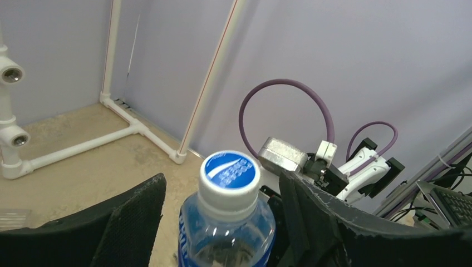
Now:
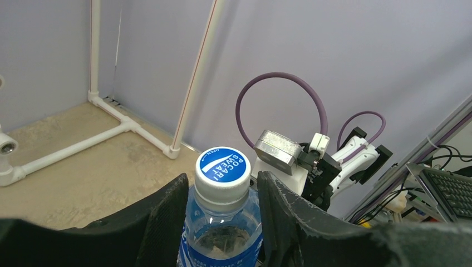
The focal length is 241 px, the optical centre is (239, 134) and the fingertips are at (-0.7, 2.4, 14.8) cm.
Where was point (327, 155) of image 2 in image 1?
[333, 167]
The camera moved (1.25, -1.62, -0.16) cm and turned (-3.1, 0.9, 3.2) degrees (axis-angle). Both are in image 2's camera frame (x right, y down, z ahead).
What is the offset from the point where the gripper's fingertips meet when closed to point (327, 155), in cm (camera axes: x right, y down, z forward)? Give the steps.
In image 1: (333, 167)
Lens distortion: small
With the camera's turn undone = (333, 167) rotated by (3.1, -0.9, -3.2) degrees = (329, 149)
Parallax in y = 149 - 155 = -6 px, too small to triangulate
Depth by eye ≈ 31.9 cm
Right of the camera ≈ 11.8 cm
Down from the camera ≈ 2.8 cm
From the fingertips = (right, down, depth) - fingertips = (11.8, 2.8, 31.9) - (-0.7, 2.4, 14.8) = (12.5, 0.4, 17.1) cm
Between the fingers? no
